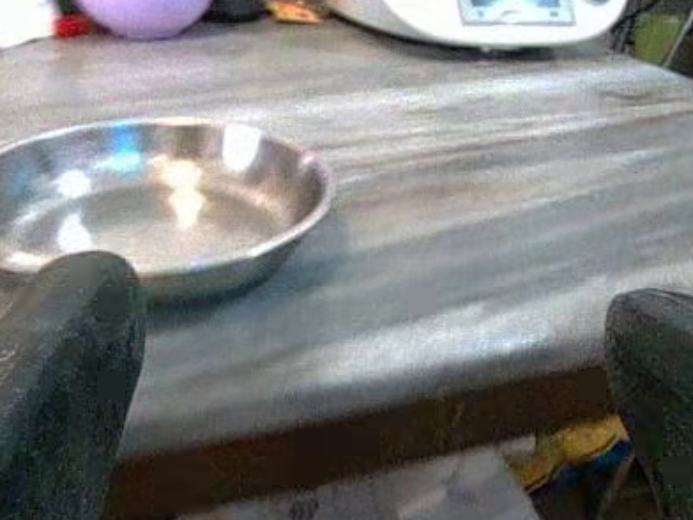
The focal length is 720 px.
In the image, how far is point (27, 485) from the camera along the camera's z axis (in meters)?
0.064

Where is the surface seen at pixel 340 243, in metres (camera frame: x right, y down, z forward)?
(-0.003, -0.008, 0.341)

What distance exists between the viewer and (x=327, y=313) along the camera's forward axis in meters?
0.293

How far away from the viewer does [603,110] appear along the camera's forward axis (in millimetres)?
550

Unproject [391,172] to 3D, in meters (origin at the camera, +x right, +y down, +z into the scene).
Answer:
(0.026, -0.051, 0.416)

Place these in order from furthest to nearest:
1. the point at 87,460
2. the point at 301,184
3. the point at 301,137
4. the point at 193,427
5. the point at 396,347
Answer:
the point at 301,137, the point at 301,184, the point at 396,347, the point at 193,427, the point at 87,460

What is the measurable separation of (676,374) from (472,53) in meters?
0.620

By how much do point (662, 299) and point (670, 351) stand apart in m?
0.010

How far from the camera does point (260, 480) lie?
26.8 centimetres

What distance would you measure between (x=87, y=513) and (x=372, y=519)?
0.725m

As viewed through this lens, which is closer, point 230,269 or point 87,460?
point 87,460

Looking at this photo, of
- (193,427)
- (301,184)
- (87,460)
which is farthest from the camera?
(301,184)

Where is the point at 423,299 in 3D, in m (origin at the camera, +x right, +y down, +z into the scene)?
(0.033, 0.017, 0.306)

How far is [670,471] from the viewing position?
8.6 cm

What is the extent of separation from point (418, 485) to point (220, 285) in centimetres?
59.6

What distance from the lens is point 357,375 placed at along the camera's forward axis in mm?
263

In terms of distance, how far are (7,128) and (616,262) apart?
1.187ft

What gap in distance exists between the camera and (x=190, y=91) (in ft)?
1.701

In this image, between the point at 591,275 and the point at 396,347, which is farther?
the point at 591,275

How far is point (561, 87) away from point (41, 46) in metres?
0.442

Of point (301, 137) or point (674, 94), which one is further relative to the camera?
point (674, 94)

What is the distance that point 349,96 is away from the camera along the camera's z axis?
0.534m

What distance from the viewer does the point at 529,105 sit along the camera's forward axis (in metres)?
0.545
